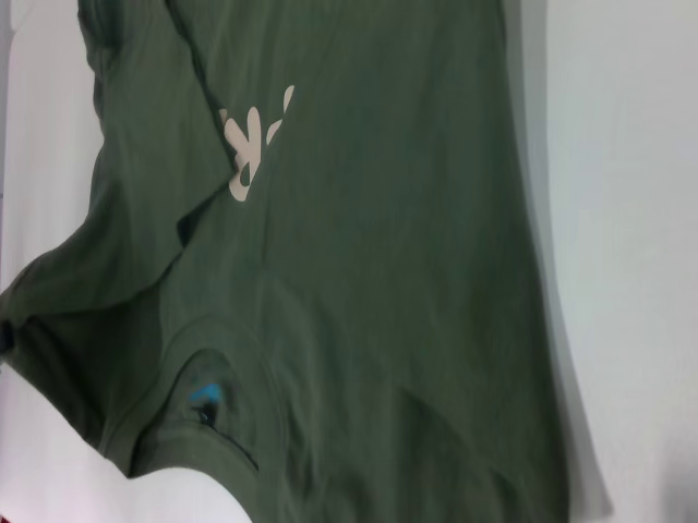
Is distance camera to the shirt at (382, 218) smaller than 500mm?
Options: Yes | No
Yes
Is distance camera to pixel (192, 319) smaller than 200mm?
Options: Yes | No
No
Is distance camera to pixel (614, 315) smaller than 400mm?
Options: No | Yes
Yes
